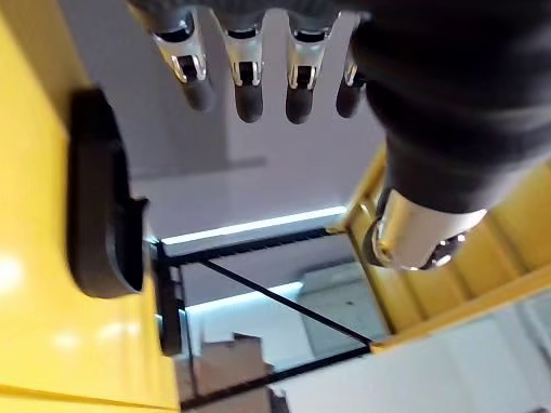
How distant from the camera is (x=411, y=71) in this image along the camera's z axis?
0.181 feet

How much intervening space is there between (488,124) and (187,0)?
59 mm

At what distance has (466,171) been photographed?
69 mm

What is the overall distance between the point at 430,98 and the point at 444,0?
16mm

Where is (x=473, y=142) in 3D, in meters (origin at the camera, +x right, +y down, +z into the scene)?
(0.036, -0.012, 0.062)

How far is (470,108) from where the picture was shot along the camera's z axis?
0.056 metres

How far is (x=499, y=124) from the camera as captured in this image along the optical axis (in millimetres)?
58

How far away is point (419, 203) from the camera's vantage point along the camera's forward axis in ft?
0.284

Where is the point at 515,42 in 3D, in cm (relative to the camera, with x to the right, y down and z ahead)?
(3.2, -2.2, 4.7)

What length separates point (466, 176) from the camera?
0.233 feet

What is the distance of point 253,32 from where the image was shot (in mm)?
152

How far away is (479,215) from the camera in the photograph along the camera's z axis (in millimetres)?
86

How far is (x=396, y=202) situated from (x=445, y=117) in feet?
0.117

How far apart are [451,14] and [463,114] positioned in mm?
17

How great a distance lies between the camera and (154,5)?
0.244 ft

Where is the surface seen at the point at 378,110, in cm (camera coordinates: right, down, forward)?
(2.1, -1.9, 7.0)
